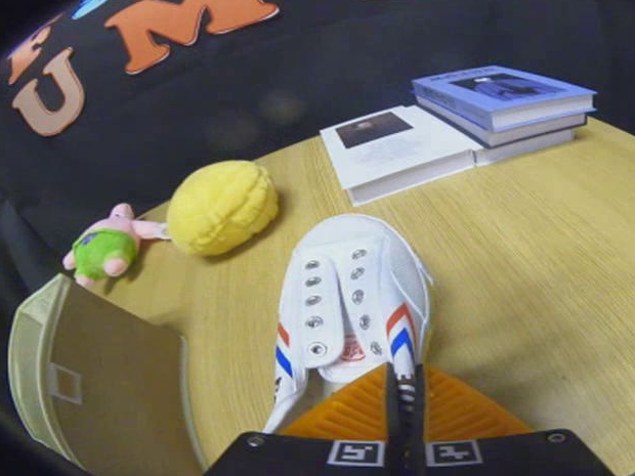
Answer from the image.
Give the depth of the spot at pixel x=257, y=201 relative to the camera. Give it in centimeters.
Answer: 41.0 centimeters
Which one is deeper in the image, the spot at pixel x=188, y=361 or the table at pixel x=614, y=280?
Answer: the spot at pixel x=188, y=361
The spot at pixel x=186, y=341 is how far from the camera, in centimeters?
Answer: 36.5 centimeters
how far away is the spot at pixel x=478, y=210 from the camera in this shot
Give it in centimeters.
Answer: 32.8 centimeters
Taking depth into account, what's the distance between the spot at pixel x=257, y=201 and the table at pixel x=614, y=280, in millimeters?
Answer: 394 millimeters
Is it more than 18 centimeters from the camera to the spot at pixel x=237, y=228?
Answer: yes
